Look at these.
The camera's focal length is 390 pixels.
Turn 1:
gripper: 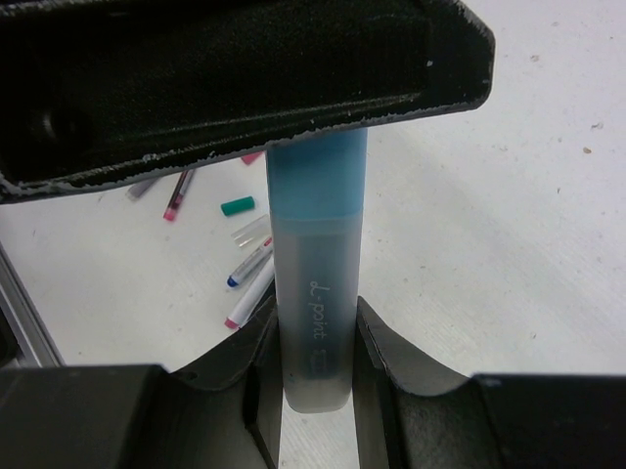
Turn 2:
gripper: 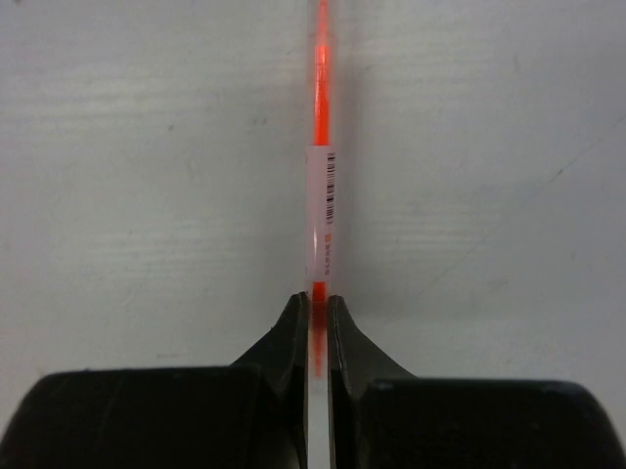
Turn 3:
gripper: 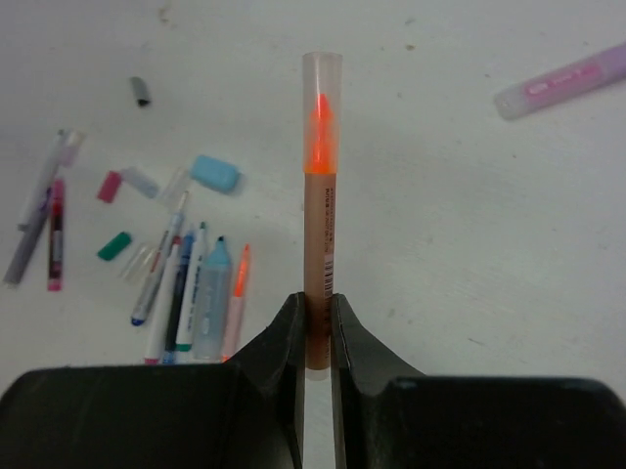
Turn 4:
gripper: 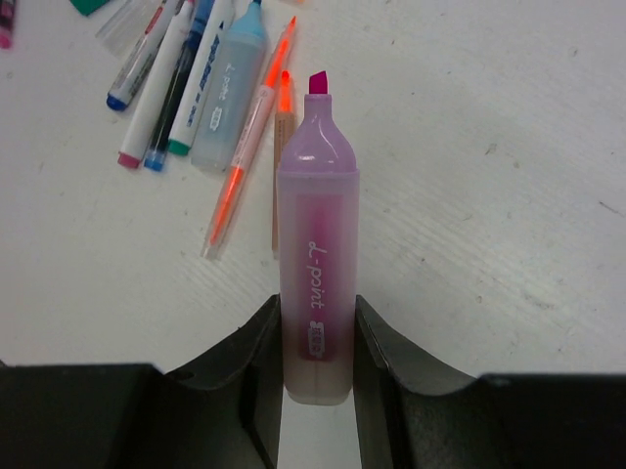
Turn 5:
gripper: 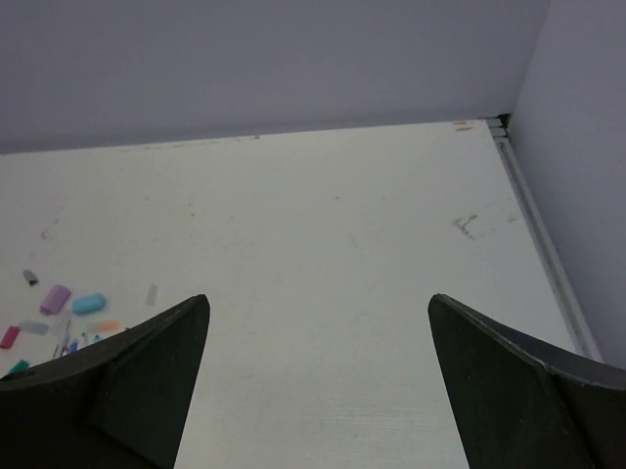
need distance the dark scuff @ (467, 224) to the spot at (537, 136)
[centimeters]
21.9 cm
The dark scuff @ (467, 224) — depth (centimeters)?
58.5 cm
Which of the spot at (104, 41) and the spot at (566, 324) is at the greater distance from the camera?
The spot at (104, 41)
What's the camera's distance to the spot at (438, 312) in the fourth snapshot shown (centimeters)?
19.9 cm
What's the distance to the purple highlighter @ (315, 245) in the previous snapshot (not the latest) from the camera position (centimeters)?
11.0 cm
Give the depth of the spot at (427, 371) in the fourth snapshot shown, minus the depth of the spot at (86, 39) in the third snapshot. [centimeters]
-34.5 cm
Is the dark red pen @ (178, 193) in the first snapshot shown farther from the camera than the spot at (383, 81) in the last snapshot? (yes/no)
No
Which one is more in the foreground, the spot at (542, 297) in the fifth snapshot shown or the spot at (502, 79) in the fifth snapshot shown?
The spot at (542, 297) in the fifth snapshot shown
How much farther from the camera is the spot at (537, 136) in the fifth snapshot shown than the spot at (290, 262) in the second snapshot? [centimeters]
48.8 cm
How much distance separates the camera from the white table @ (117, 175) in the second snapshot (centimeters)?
14.8 cm
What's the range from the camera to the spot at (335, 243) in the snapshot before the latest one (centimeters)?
11.1 cm
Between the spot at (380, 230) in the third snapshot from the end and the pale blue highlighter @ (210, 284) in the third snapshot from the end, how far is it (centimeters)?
14.7 cm
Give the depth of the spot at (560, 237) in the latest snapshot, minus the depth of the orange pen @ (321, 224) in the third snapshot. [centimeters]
44.9 cm
